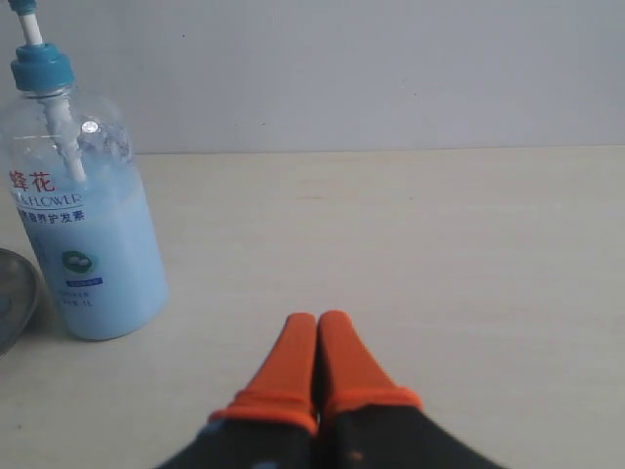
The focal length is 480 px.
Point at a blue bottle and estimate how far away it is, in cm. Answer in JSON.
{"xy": [89, 225], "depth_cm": 33.4}
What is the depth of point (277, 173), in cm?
63.6
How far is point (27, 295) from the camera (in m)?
0.43
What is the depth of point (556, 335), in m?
0.37
